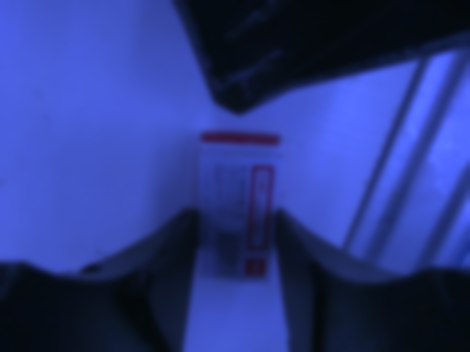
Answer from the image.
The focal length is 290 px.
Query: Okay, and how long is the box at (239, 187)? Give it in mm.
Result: 73
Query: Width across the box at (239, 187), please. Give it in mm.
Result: 37
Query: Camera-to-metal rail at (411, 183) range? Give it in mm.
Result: 149
